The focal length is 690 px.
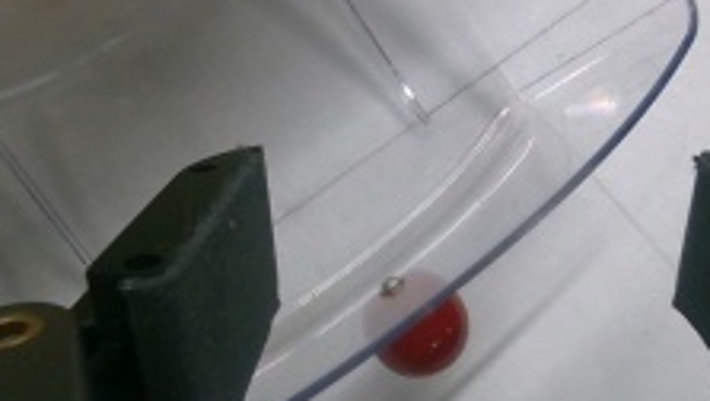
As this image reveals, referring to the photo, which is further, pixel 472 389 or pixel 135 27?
pixel 135 27

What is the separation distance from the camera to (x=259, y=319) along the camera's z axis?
4.22 inches

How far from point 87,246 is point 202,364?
72mm

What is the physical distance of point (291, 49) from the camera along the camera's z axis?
0.17m

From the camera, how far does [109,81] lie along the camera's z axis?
0.522 ft

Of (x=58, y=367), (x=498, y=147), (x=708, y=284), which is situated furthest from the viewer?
(x=498, y=147)

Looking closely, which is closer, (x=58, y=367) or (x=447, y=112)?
(x=58, y=367)

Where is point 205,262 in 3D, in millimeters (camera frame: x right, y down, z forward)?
(-18, 8, 85)

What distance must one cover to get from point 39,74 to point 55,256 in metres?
0.04

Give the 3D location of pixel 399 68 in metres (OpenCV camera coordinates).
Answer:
(0.011, -0.031, 0.166)

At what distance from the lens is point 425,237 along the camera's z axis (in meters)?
0.15

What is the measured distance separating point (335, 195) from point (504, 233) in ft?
0.13

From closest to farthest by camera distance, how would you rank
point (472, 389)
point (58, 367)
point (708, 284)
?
point (58, 367), point (708, 284), point (472, 389)

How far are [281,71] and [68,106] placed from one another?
0.150ft

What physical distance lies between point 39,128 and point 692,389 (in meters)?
0.15

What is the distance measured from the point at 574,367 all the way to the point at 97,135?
0.373ft

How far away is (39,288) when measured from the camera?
0.14 metres

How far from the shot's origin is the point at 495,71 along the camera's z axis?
0.17 metres

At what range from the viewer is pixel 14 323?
0.08 m

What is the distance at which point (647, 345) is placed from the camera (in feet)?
0.48

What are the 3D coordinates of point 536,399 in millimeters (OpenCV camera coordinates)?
(39, 42, 141)

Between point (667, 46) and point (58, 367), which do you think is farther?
point (667, 46)

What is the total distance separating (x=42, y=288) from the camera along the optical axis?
5.60 inches
